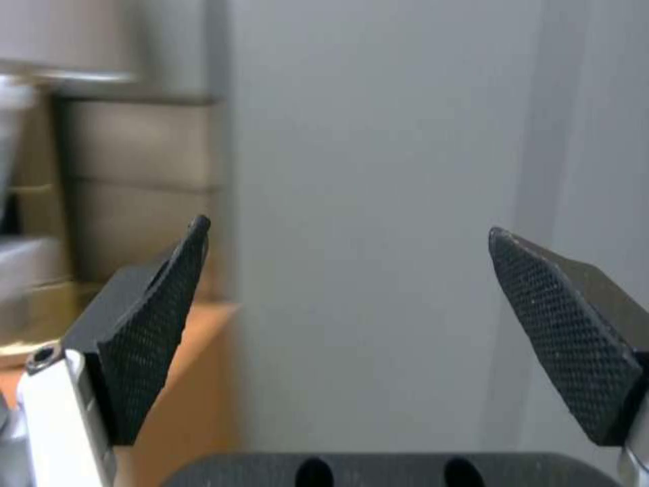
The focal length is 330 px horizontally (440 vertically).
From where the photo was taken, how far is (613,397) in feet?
0.244

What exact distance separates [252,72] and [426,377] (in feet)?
1.676

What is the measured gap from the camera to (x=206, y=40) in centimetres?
58.1

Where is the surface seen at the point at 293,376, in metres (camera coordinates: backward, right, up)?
(-0.656, -0.061, -0.196)

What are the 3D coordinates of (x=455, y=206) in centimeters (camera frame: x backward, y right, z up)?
(-53.1, 21.5, 4.7)

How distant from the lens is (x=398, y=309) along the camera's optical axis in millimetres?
583

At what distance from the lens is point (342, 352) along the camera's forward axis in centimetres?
62.2

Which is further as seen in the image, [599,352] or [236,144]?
[236,144]

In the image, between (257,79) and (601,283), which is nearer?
(601,283)

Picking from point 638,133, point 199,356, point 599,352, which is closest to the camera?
point 599,352

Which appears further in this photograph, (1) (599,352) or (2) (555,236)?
(2) (555,236)

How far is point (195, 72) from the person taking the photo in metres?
0.595

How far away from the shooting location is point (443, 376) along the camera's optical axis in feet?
1.921

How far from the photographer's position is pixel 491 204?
1.701ft

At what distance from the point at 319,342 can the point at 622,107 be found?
1.784ft

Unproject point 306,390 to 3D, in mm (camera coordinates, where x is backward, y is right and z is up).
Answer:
(-655, -34, -217)

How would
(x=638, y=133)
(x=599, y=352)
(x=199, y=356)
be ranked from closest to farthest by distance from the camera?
(x=599, y=352), (x=638, y=133), (x=199, y=356)

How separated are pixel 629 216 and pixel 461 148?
0.248 m

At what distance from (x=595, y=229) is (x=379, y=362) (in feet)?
1.232

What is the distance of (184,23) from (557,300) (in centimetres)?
66.1

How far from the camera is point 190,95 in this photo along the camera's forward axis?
1.984ft

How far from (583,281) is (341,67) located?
504mm

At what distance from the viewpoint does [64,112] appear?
2.140 feet
